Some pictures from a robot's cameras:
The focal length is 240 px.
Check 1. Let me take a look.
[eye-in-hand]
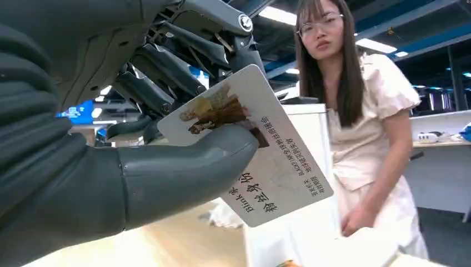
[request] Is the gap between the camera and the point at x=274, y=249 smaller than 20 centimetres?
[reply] nope
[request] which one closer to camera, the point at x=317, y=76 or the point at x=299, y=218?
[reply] the point at x=299, y=218
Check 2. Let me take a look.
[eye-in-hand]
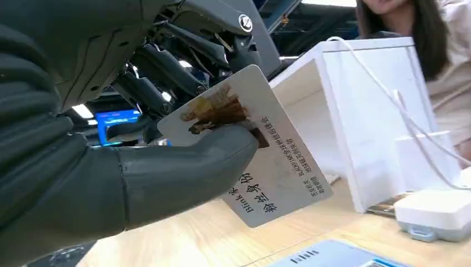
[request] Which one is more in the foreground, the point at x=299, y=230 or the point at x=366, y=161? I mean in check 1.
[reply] the point at x=299, y=230
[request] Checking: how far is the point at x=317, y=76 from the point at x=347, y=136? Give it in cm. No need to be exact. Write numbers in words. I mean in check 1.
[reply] nineteen centimetres
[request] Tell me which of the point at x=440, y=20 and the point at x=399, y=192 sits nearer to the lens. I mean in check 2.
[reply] the point at x=399, y=192
